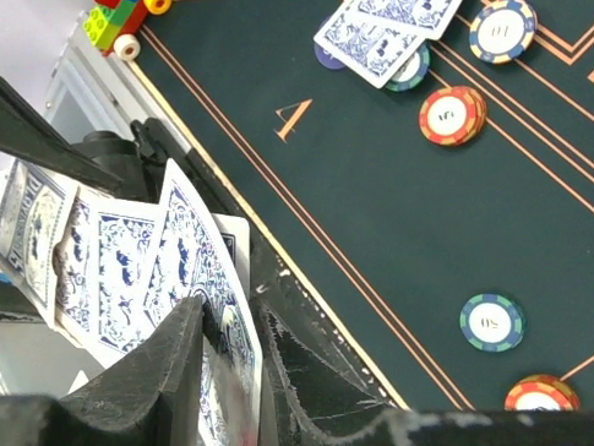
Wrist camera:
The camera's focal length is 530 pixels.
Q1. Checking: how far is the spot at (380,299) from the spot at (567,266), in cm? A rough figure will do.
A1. roughly 13 cm

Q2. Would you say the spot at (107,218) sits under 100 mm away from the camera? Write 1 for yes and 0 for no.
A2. 0

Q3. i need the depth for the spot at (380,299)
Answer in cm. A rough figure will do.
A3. roughly 44 cm

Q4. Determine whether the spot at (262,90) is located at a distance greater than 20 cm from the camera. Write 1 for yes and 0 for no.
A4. 1

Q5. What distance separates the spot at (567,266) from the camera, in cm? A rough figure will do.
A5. roughly 37 cm

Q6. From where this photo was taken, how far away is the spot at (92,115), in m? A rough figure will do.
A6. roughly 0.64 m

